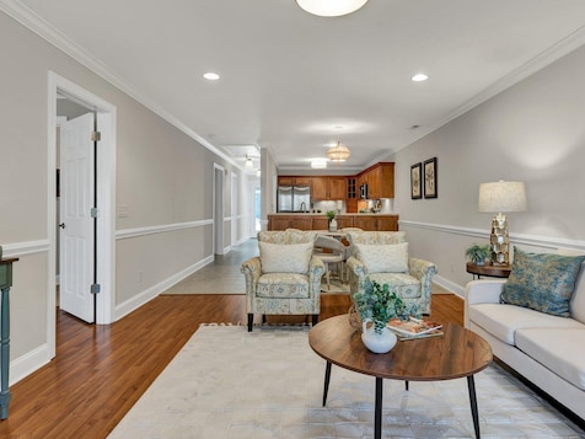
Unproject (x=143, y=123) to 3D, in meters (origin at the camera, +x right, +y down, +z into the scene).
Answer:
(-1.79, -1.16, 4.49)

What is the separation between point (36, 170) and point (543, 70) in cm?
422

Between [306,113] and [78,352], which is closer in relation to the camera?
[78,352]

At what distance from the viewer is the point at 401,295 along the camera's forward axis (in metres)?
3.58

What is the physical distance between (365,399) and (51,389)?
2051mm

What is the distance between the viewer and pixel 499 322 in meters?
2.50

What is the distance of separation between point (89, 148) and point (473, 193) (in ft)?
14.4

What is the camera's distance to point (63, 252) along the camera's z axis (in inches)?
161

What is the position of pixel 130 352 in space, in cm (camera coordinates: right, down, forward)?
(-133, 109, 314)

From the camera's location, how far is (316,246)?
5877 millimetres

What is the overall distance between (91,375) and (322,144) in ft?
18.7

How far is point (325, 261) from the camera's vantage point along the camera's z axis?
17.2ft

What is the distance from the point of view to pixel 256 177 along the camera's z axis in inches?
574

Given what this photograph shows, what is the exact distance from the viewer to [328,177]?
36.4ft

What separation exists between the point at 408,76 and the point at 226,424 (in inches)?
131

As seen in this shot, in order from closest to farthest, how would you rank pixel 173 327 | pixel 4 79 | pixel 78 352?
pixel 4 79 → pixel 78 352 → pixel 173 327

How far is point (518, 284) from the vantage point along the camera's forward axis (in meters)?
2.75

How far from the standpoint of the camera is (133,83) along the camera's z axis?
3.92m

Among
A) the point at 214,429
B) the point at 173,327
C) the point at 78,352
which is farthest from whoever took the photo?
the point at 173,327

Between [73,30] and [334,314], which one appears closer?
[73,30]

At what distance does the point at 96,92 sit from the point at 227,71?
1229mm

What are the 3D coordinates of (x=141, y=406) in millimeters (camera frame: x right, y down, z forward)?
(-896, 1114, 2276)
